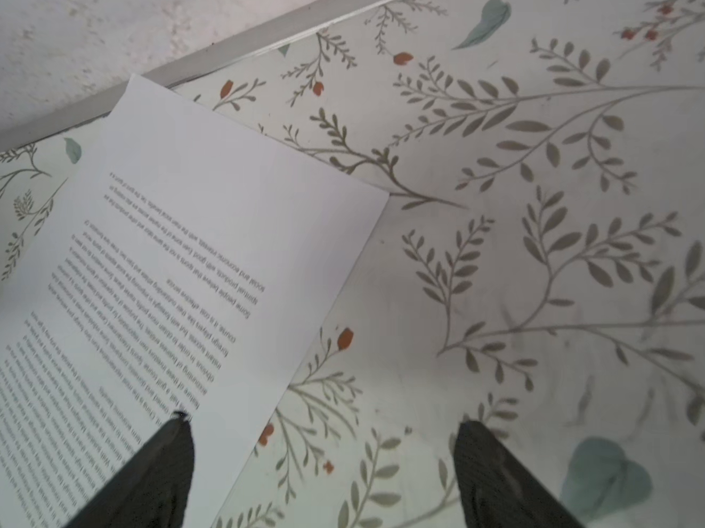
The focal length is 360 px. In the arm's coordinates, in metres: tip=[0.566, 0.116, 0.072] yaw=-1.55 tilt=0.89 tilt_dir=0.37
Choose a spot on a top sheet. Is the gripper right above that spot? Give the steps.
Top sheet: pixel (171, 280)
Where the gripper would land: (371, 422)
Offset right in the image ≈ -0.106 m
Offset up in the image ≈ 0.061 m
Image right, in the arm's axes = (cos(yaw), sin(yaw)) = (cos(-1.55), sin(-1.55)) = (0.021, -1.000)
Image up, in the arm's axes = (-sin(yaw), cos(yaw)) = (1.000, 0.021)
Move = offset right · image right + offset up · image up = -0.106 · (0.021, -1.000) + 0.061 · (1.000, 0.021) = (0.059, 0.107) m
Target = tip + move = (0.566, 0.116) + (0.059, 0.107) = (0.625, 0.223) m
Distance to move = √(0.059² + 0.107²) = 0.122 m
Lined up (within 0.02 m)? 0.122 ≥ 0.02, so no
